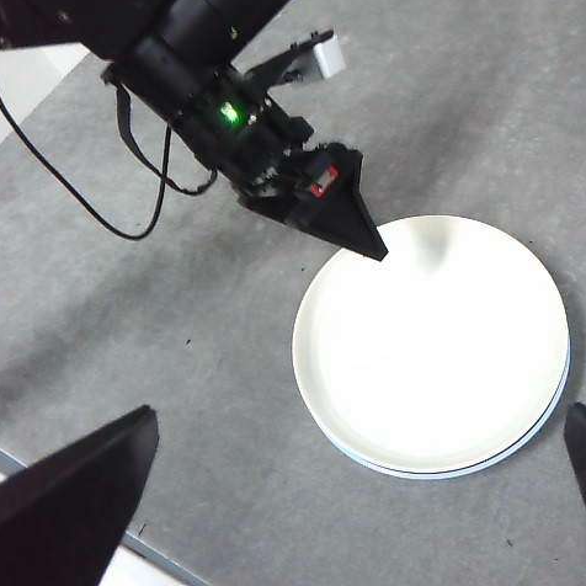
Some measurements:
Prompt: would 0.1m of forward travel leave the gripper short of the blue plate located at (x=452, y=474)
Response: Yes.

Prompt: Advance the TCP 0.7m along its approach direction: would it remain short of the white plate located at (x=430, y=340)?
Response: No.

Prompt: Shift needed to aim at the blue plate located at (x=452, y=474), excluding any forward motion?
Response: Right by 0.060m, down by 0.178m.

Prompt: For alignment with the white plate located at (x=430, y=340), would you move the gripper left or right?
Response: Right.

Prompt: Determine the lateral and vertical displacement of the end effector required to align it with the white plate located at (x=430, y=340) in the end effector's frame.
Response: Right by 0.055m, down by 0.125m.

